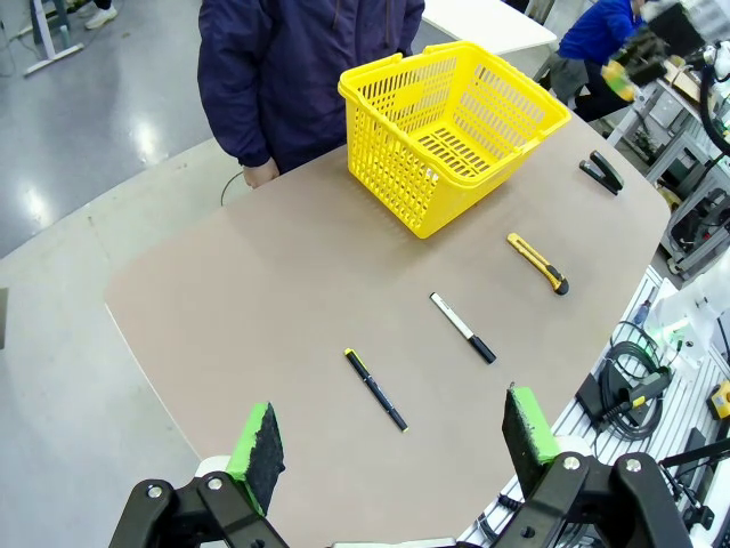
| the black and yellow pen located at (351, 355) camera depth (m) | 0.545 |
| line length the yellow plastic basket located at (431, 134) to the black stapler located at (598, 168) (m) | 0.434 |
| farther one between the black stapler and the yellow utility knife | black stapler |
